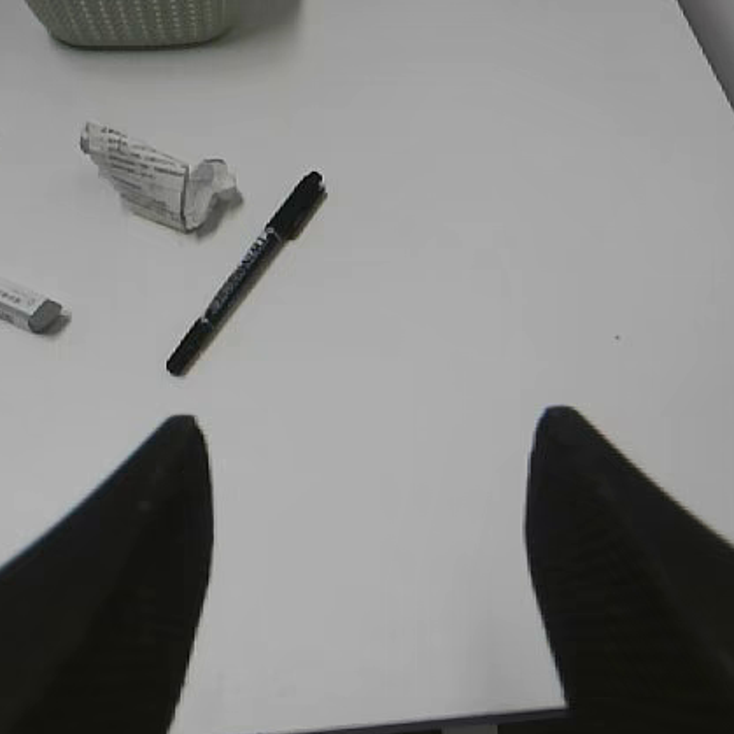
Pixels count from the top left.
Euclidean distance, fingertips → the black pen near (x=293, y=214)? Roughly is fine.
It's 33 cm.
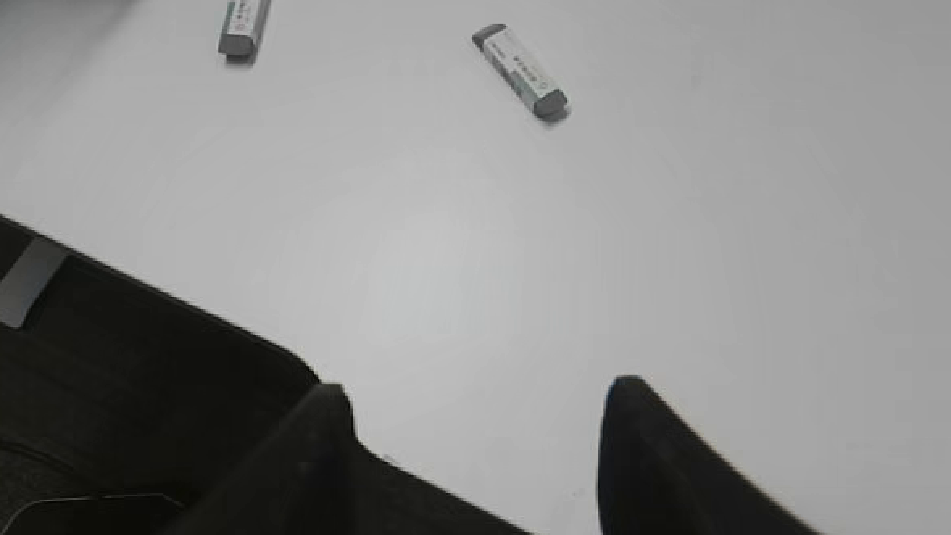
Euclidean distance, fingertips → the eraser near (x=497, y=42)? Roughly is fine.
It's 31 cm.
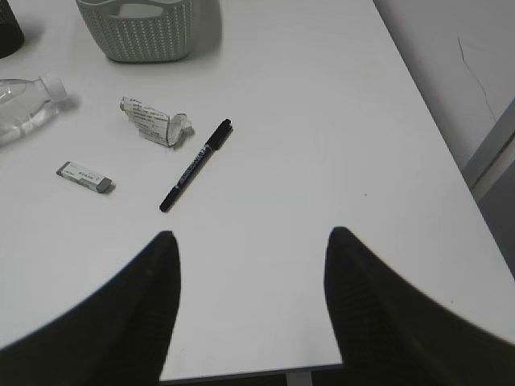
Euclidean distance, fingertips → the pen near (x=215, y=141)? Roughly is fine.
It's 33 cm.
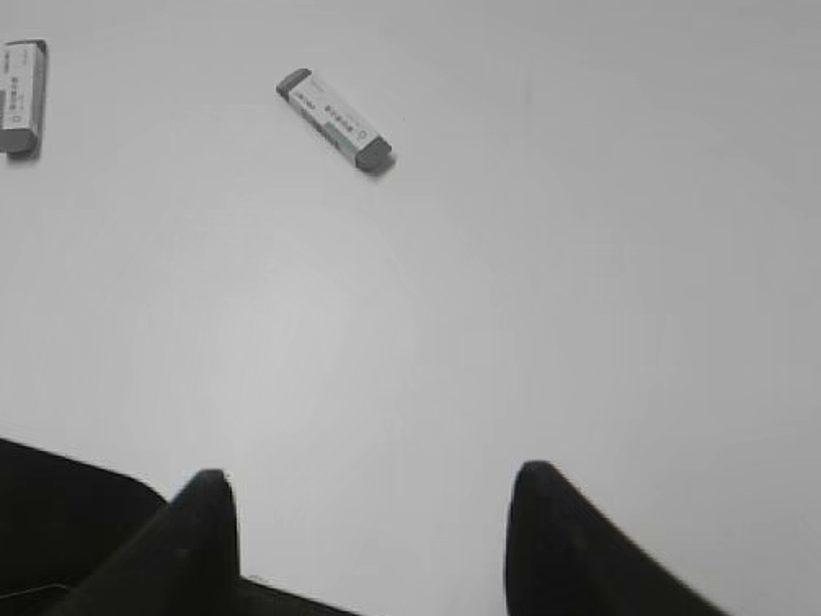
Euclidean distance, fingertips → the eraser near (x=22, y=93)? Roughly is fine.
It's 32 cm.
